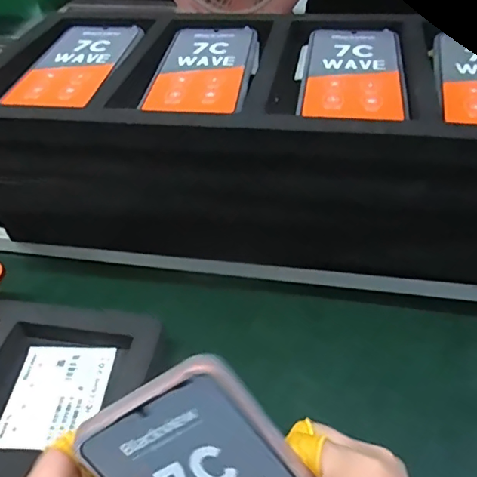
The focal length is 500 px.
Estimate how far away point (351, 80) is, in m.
0.40
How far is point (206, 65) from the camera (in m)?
0.42
